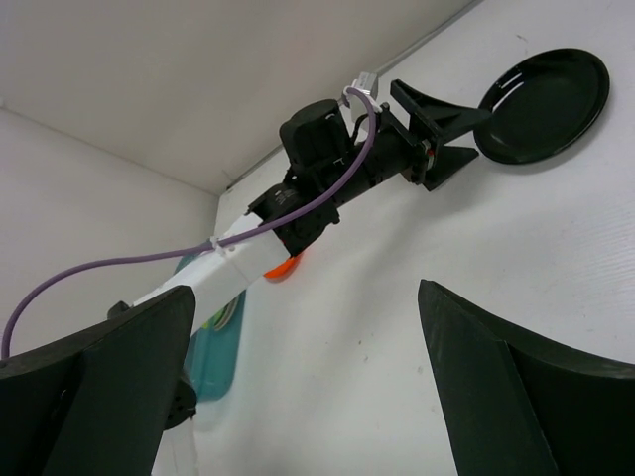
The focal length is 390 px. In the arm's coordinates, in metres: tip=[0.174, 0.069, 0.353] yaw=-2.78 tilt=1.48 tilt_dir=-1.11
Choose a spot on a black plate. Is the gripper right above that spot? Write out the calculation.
Black plate: pixel (550, 98)
Going straight down, the gripper lands at: (595, 396)
Offset right in the image ≈ 0.068 m (measured parallel to the ground, though from here the point appears left of the landing spot)
Offset up in the image ≈ 0.316 m
Image right, in the arm's axes = (cos(yaw), sin(yaw)) = (cos(-2.78), sin(-2.78)) = (-0.935, -0.354)
Image up, in the arm's axes = (-sin(yaw), cos(yaw)) = (0.354, -0.935)
Move = offset right * image right + offset up * image up = 0.068 * (-0.935, -0.354) + 0.316 * (0.354, -0.935) = (0.048, -0.320) m
New position = tip + move = (0.174, 0.069) + (0.048, -0.320) = (0.222, -0.251) m
Distance to move = sqrt(0.048^2 + (-0.320)^2) = 0.324 m
Lined up (within 0.02 m)? 0.324 >= 0.02, so no
